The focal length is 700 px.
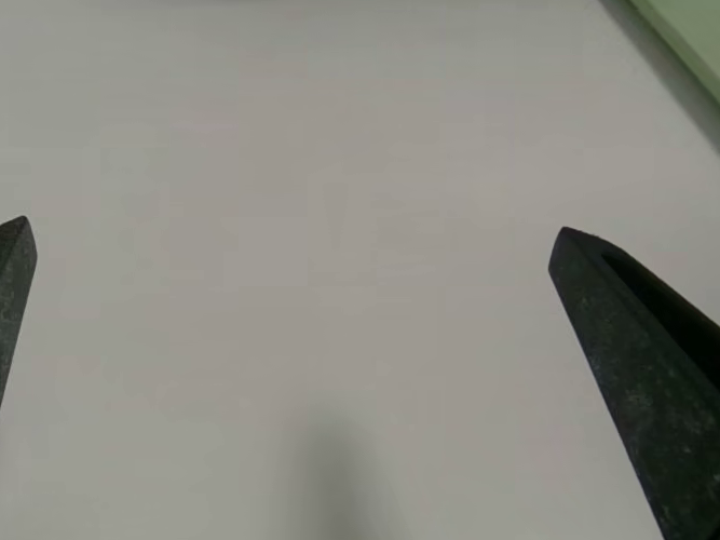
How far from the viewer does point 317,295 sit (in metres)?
0.242

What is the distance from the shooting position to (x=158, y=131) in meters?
0.312

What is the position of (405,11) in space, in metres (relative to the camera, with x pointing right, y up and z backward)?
(0.024, 0.144, -0.396)

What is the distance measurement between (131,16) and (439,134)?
8.31 inches

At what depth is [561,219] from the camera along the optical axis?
27.2 centimetres

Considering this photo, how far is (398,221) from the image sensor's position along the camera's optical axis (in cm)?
27.0

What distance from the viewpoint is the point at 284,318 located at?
23.4cm

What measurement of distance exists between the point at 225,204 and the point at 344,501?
5.25 inches

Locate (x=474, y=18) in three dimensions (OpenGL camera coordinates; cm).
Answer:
(6.0, 13.5, -38.8)

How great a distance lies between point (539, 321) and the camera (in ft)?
0.775

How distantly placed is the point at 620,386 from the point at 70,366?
0.170 metres

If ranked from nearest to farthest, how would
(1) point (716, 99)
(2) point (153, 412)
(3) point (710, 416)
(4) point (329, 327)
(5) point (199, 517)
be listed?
(3) point (710, 416) < (5) point (199, 517) < (2) point (153, 412) < (4) point (329, 327) < (1) point (716, 99)

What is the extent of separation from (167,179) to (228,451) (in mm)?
134

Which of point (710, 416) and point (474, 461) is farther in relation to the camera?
point (474, 461)

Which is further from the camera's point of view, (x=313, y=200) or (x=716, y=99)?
(x=716, y=99)

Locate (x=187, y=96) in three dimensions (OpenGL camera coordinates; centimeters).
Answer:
(-8.5, 8.5, -33.3)

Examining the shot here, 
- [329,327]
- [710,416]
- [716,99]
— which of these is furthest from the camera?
[716,99]

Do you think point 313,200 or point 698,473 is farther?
point 313,200

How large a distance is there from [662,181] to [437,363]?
12.8 centimetres

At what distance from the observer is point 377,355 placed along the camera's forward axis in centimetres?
22.4

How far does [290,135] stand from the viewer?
31.0 cm

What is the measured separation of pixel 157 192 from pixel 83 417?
110 mm

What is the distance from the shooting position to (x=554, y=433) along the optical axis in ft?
0.679
